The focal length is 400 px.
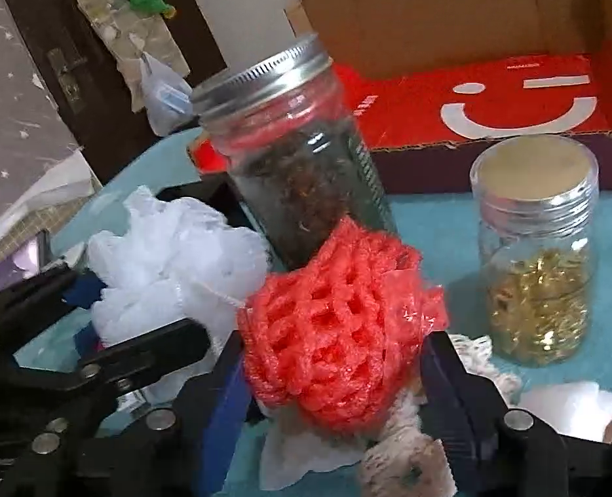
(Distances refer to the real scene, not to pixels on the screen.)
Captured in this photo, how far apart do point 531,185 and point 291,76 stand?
0.08m

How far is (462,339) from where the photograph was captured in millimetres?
131

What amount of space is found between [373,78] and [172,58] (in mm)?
1301

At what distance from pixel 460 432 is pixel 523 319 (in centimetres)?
6.7

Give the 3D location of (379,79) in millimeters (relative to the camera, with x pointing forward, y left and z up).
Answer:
(474, -90, 213)

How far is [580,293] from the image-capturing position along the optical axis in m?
0.11

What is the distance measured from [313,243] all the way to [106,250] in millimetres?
89

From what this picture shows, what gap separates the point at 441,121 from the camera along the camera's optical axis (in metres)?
0.31

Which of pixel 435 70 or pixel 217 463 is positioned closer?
pixel 217 463

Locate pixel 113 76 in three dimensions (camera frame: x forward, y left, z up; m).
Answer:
(1.302, 0.738, 0.638)

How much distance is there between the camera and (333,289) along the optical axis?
113mm

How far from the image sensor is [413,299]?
121mm

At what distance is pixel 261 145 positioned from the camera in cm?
13.9

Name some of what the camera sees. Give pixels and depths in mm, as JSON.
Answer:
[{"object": "red pouf", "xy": [333, 332], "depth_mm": 108}, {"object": "box", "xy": [510, 83], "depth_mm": 328}]

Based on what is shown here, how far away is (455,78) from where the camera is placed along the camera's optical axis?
1.245ft

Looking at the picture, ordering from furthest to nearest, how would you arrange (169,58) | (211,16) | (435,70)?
(211,16) > (169,58) > (435,70)

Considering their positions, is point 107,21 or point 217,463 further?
point 107,21

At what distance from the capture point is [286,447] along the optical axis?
0.15m
